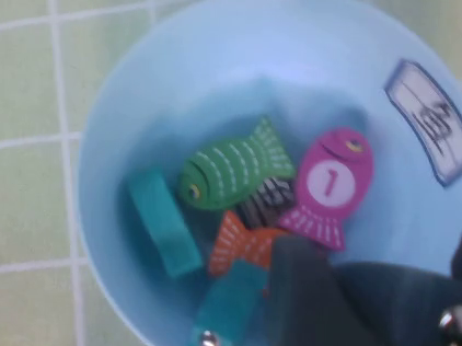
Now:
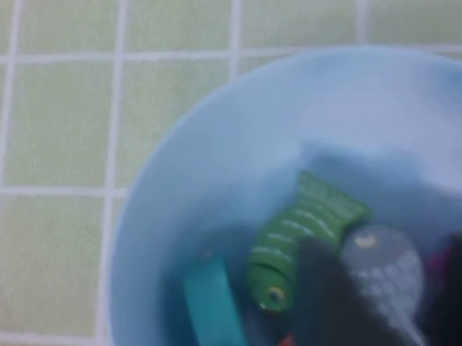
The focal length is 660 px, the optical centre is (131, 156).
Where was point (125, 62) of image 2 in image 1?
[60, 23]
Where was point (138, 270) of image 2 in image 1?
[98, 192]
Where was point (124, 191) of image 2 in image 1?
[77, 133]
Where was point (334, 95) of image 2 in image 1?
[234, 28]
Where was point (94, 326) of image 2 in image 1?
[68, 247]
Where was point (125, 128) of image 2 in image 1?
[68, 80]
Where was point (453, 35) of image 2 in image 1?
out of view
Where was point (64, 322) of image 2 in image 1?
[42, 248]
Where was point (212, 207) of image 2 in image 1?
[151, 134]
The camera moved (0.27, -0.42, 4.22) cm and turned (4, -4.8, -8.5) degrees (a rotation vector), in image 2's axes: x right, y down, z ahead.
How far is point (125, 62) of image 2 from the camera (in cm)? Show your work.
In image 1: (60, 23)
Lens distortion: small
With the camera's turn undone = (60, 23) rotated by (-4, 4.8, 8.5) degrees = (133, 66)
Disparity in x = 133 − 125 = 8 px, too small to triangulate
Depth ≈ 24.2 cm
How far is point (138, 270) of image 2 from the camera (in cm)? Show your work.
In image 1: (98, 192)
Lens distortion: small
With the camera's turn undone = (98, 192) rotated by (-4, 4.8, 8.5) degrees = (145, 237)
Disparity in y = 237 − 270 = -33 px
Pixels from centre = 237 − 156 = 81 px
Depth = (focal length × move down − pixels from centre × move ahead) / disparity = (660 × (-0.42) − 81 × 4.22) / (-33) = (-277.2 − 341.82) / (-33) = -619.02 / (-33) = 18.8 cm
